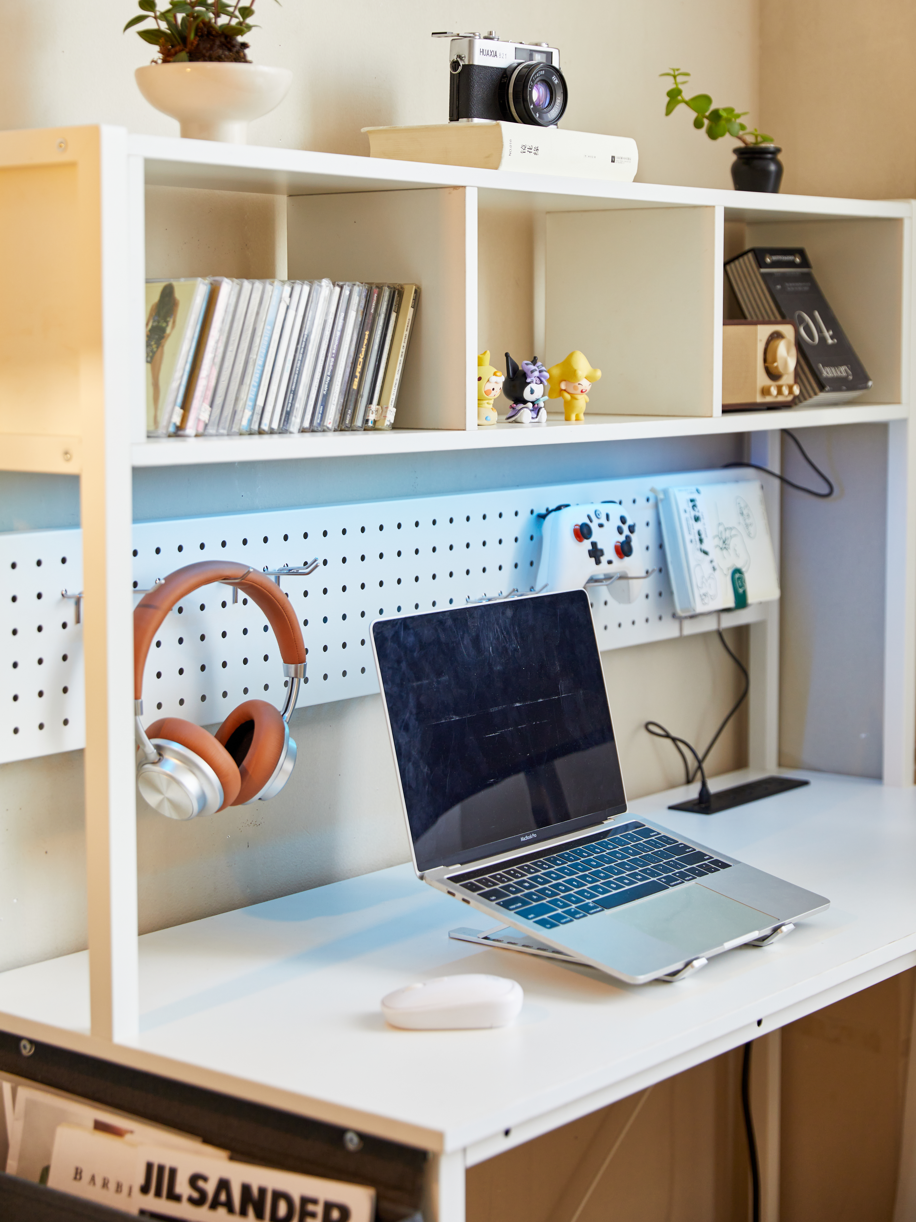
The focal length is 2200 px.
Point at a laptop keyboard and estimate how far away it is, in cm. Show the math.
Position in the image: (591, 875)
Edge pixels: (447, 880), (728, 863)
Size in pixels = sqrt((728 - 447)^2 + (880 - 863)^2) = 282 px
Physical size ≈ 22.0 cm
Depth = focal length * physical size / size in pixels = 2200 * 22.0 / 282 = 171.6 cm
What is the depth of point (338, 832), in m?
1.894
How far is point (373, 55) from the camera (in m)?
1.850
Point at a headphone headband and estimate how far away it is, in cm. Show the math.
Position in the image: (208, 577)
Edge pixels: (133, 615), (288, 604)
Size in pixels = sqrt((288 - 133)^2 + (615 - 604)^2) = 155 px
Physical size ≈ 11.6 cm
Depth = focal length * physical size / size in pixels = 2200 * 11.6 / 155 = 164.6 cm
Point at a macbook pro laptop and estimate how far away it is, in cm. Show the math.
Position in the image: (552, 799)
Edge pixels: (391, 620), (699, 964)
Size in pixels = sqrt((699 - 391)^2 + (964 - 620)^2) = 462 px
Physical size ≈ 36.4 cm
Depth = focal length * physical size / size in pixels = 2200 * 36.4 / 462 = 173.3 cm
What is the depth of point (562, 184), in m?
1.754
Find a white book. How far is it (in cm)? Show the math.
Position in the image: (509, 149)
Edge pixels: (363, 130), (636, 159)
Size in pixels = sqrt((636 - 363)^2 + (159 - 130)^2) = 275 px
Physical size ≈ 21.7 cm
Depth = focal length * physical size / size in pixels = 2200 * 21.7 / 275 = 173.6 cm
